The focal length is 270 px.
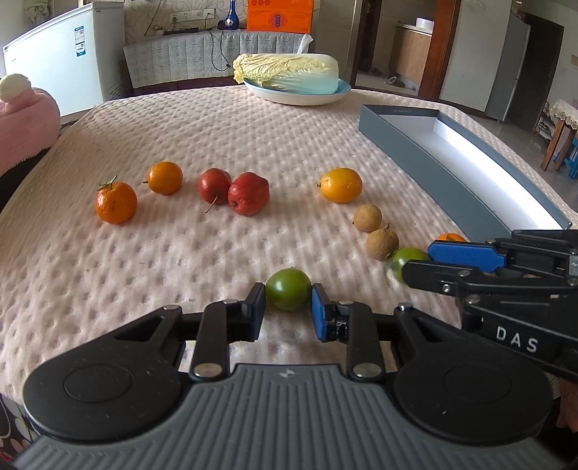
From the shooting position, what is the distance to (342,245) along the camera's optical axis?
20.8 centimetres

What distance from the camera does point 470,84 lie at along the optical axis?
209.0 centimetres

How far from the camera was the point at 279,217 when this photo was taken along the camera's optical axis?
225mm

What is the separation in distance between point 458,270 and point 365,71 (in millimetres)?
3592

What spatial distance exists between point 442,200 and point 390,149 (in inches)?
3.93

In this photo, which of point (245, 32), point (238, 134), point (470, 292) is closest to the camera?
point (470, 292)

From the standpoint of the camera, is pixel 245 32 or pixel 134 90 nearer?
pixel 245 32

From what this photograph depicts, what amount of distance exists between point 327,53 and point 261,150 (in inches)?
79.23

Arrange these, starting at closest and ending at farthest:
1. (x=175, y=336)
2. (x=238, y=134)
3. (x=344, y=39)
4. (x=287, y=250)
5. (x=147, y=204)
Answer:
(x=175, y=336)
(x=287, y=250)
(x=147, y=204)
(x=238, y=134)
(x=344, y=39)

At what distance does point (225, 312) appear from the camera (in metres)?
0.097

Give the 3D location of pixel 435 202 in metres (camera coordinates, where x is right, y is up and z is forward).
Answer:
(0.160, 0.026, 0.261)

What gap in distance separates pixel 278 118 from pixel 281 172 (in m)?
0.149

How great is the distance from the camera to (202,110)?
0.393 meters

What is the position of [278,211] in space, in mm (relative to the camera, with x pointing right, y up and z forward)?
(-8, 13, 231)

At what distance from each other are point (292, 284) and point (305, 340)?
34 mm

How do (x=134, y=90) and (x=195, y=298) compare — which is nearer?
(x=195, y=298)

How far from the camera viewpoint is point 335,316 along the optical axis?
106mm

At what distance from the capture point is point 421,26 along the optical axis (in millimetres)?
2202

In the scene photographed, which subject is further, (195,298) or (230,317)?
(195,298)

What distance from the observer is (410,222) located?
0.235 meters

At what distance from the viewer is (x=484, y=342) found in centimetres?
5.8

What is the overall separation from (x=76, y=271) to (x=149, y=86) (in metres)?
1.776

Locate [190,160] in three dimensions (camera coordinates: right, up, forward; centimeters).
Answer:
(-10.9, 7.3, 28.1)
